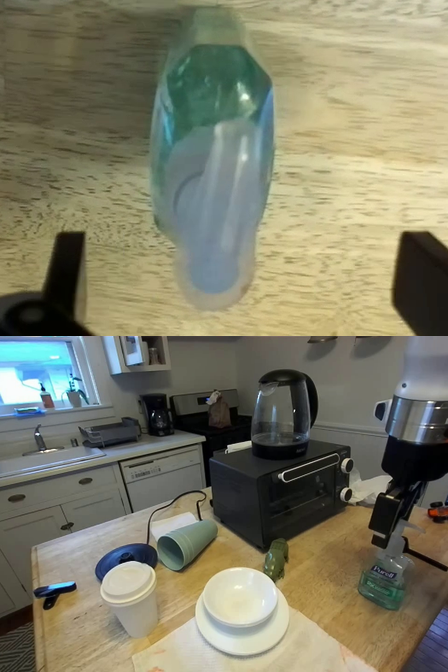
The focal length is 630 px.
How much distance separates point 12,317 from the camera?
4.38 inches

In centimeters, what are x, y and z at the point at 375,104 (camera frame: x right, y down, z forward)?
(6.9, -2.9, 30.6)

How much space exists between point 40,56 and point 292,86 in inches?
4.73

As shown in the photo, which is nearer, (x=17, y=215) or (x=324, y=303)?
(x=17, y=215)

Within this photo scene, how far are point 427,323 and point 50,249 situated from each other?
22.3 cm

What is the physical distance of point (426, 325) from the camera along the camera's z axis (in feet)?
0.50

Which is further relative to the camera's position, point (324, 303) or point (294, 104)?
point (324, 303)

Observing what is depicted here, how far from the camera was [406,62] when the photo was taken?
0.30 metres

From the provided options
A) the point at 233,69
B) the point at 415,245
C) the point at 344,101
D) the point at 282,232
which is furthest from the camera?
the point at 282,232

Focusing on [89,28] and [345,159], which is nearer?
[89,28]

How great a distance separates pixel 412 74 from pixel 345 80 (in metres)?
0.03

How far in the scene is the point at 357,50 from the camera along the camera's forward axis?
297mm

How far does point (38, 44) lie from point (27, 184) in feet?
0.24

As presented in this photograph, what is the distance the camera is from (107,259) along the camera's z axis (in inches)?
13.01

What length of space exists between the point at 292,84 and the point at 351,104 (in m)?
0.03

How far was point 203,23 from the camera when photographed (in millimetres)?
254

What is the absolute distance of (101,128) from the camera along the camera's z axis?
305 millimetres

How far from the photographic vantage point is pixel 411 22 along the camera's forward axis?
293mm

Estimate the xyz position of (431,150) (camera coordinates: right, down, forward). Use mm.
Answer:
(96, -8, 315)

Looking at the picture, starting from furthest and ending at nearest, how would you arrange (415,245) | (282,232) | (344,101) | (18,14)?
(282,232)
(344,101)
(18,14)
(415,245)

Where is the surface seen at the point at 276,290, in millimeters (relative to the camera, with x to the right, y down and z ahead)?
(27, 65, 340)

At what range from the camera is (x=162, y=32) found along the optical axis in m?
0.29

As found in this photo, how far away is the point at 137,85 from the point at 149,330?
0.458 feet
